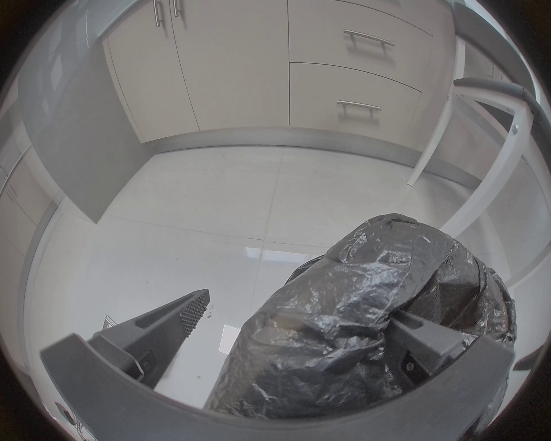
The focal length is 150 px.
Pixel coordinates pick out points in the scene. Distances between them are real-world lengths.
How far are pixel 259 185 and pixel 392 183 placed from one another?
0.500 metres

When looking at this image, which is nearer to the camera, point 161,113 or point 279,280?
point 279,280

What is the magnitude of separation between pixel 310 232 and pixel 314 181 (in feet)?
0.661

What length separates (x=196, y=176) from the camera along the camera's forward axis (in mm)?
517

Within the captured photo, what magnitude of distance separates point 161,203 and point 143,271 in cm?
24.7

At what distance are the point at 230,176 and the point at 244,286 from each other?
37.8 centimetres

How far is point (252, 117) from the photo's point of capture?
18.71 inches

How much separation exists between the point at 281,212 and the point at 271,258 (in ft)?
0.440

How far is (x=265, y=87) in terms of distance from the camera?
0.380 metres

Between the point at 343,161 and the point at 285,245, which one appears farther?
the point at 343,161

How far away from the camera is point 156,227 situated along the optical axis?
382 mm

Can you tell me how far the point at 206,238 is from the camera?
14.08 inches

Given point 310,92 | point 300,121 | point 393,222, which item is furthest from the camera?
point 300,121

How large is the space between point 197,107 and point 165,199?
0.372 m

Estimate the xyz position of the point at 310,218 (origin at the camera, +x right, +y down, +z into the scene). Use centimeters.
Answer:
(9.2, -0.7, 38.5)

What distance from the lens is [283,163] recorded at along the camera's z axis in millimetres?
533

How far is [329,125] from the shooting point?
458 mm

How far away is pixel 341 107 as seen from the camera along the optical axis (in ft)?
1.296

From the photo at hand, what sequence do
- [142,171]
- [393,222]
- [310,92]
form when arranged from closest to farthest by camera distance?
1. [393,222]
2. [310,92]
3. [142,171]

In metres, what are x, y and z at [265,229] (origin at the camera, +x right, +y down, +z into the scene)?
(-0.025, 0.022, 0.370)

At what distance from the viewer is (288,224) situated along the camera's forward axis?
1.231 ft

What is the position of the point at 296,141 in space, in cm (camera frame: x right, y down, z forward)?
(8.9, -33.9, 58.9)
